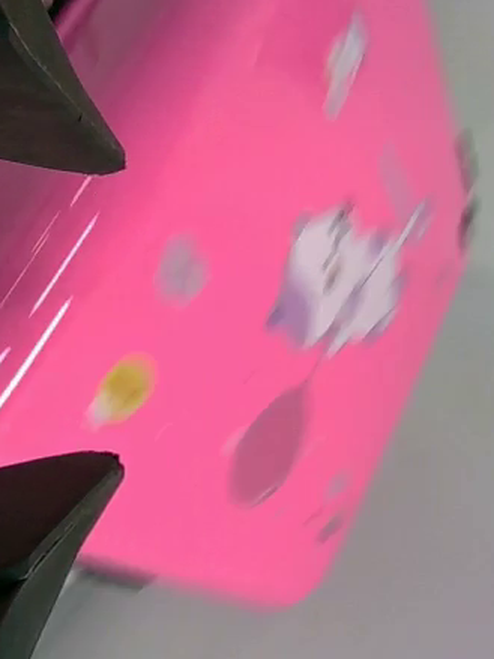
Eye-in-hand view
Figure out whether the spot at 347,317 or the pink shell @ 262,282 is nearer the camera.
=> the pink shell @ 262,282
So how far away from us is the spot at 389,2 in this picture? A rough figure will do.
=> approx. 0.33m
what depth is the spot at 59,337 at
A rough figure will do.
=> approx. 0.21m
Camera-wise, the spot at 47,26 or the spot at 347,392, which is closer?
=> the spot at 47,26
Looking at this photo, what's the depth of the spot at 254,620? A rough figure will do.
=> approx. 0.59m
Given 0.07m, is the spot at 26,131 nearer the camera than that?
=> no
